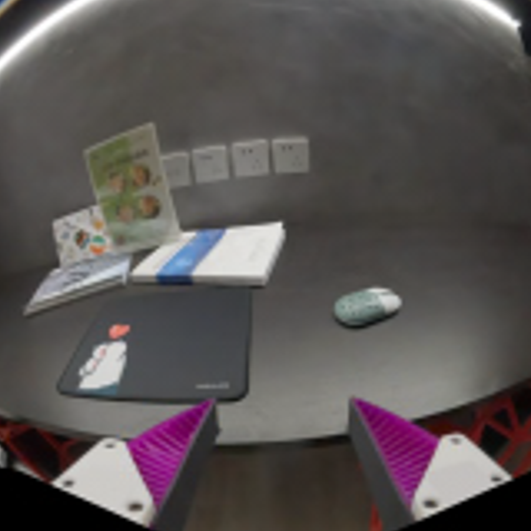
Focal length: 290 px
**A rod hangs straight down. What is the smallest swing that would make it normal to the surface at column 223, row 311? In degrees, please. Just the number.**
1

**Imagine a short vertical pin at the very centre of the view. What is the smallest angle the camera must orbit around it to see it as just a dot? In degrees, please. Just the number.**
63

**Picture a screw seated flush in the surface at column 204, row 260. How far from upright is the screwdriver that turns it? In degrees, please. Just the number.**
1

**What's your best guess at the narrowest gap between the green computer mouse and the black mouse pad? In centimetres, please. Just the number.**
12.5

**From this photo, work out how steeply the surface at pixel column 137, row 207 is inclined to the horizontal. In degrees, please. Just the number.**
89

